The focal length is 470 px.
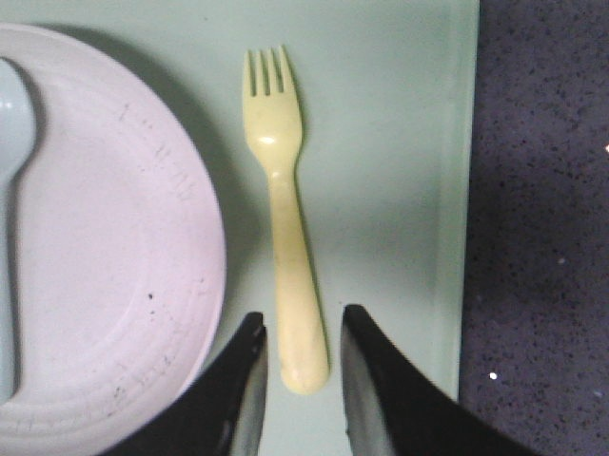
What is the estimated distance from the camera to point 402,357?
3.48 inches

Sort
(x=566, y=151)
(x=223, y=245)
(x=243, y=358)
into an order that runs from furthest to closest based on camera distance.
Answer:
(x=566, y=151)
(x=223, y=245)
(x=243, y=358)

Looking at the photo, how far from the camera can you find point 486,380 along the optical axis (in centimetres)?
21.6

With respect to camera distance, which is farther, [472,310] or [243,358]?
[472,310]

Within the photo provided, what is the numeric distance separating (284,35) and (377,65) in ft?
0.15

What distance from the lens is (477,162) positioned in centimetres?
21.6

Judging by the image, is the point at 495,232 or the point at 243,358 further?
the point at 495,232

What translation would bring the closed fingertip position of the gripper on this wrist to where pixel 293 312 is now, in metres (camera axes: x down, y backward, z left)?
(0.011, -0.097, 0.007)

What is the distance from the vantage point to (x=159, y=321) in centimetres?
21.7

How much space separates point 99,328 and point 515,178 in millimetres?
203

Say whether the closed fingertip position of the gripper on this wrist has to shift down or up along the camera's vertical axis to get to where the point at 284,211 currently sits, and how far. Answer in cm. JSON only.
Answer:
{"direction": "up", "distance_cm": 3.5}

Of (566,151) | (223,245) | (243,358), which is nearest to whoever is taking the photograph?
(243,358)

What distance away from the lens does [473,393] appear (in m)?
0.22

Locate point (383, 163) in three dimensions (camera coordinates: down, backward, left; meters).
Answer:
(-0.024, -0.214, -0.037)

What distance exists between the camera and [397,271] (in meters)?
0.21

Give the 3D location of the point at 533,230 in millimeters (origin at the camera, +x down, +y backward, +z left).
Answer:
(6, -214, -105)

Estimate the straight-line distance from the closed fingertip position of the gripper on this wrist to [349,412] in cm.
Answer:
1.8

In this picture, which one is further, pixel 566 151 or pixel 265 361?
pixel 566 151

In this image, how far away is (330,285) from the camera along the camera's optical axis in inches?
8.54

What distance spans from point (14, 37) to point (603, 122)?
0.26m

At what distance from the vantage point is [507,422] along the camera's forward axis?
215mm

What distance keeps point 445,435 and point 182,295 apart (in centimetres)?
16.8

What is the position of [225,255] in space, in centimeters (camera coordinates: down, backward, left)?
(1.6, -19.2, 3.1)

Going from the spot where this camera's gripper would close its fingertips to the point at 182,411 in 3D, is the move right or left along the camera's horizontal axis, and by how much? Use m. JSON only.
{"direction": "left", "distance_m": 0.021}

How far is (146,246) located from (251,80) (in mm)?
91

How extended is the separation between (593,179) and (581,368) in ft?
0.28

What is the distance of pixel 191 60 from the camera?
0.22 meters
